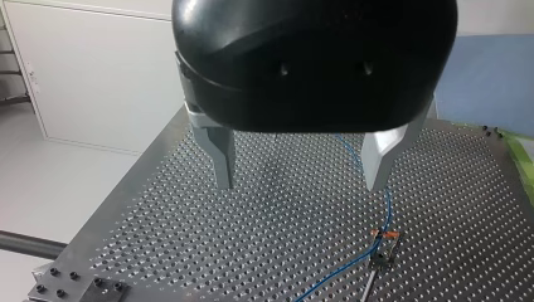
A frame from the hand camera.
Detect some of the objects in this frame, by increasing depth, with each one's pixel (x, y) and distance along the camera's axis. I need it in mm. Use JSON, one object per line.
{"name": "blue panel", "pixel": [489, 79], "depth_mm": 1172}
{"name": "white cabinet", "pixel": [97, 79], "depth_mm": 1708}

